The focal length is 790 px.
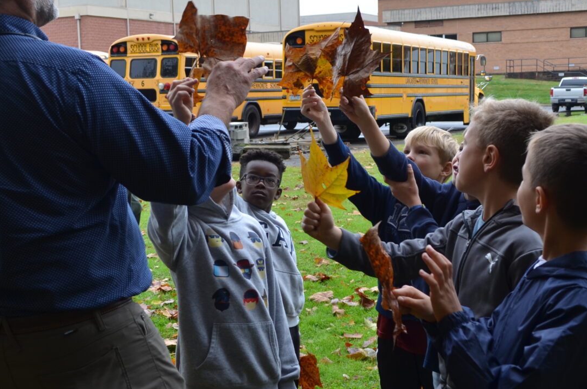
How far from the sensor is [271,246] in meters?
3.42

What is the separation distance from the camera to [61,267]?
1956 millimetres

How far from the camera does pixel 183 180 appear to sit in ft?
6.58

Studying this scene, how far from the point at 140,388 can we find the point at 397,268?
119cm

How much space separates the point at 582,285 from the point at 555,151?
347mm

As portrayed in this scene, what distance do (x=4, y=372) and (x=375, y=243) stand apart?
3.50 ft

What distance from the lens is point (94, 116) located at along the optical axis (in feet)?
6.38

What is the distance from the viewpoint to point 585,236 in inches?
79.8

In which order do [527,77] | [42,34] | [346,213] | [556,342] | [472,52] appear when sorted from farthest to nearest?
[527,77], [472,52], [346,213], [42,34], [556,342]

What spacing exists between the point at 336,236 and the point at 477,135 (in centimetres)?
57

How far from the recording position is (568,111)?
114ft

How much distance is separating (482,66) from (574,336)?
32160 millimetres

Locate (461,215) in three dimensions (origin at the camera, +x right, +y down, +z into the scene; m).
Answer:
(0.60, 0.08, 2.85)

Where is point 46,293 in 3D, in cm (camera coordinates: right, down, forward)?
(-62, 25, 195)

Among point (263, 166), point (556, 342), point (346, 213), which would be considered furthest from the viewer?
point (346, 213)

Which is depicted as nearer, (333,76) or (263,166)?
(333,76)

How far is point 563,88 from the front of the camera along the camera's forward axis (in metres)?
35.8

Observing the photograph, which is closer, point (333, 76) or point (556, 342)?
point (556, 342)

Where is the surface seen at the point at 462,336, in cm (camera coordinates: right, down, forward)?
(42, 35, 199)

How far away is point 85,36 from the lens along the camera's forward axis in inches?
1924

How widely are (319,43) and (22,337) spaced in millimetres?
1282

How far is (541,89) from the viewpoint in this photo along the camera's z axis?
4774cm

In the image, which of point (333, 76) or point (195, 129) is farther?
point (333, 76)
